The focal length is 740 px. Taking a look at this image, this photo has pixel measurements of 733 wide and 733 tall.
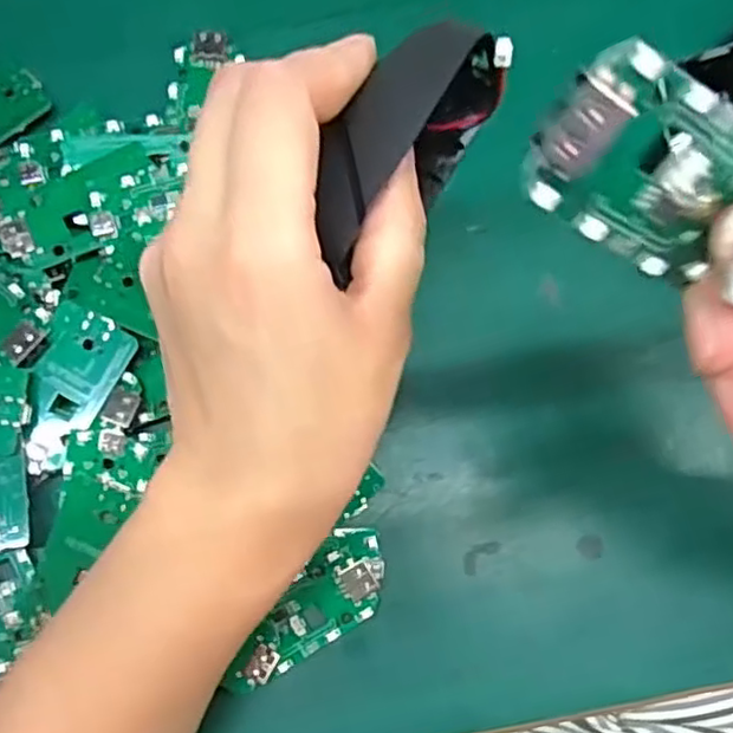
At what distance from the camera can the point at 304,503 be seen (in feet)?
0.629

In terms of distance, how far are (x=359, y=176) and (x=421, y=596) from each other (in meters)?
0.267

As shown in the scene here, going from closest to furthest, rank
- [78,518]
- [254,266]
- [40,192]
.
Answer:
1. [254,266]
2. [78,518]
3. [40,192]

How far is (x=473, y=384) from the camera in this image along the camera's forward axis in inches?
16.32

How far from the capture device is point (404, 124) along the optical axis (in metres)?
0.195

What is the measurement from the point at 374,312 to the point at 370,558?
4.81 inches

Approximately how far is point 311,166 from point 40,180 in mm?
170

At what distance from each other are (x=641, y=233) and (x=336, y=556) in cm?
16.4

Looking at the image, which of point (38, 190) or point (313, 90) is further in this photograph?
point (38, 190)

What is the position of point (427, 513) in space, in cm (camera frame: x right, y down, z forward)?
(3.4, 8.4, 40.9)

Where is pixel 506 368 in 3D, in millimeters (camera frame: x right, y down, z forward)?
(77, 3, 417)

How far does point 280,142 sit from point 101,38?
210 mm

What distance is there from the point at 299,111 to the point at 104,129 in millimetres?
169

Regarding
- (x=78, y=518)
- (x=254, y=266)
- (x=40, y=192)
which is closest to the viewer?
(x=254, y=266)

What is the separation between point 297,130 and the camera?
0.175 m

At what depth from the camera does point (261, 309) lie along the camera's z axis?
172mm

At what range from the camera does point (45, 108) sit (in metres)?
0.321

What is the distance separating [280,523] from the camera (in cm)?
18.9

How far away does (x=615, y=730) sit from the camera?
0.372 m

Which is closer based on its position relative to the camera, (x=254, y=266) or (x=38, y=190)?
(x=254, y=266)

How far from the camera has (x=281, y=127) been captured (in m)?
0.173

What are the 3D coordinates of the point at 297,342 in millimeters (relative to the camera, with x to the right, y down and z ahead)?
(-16, -5, 176)
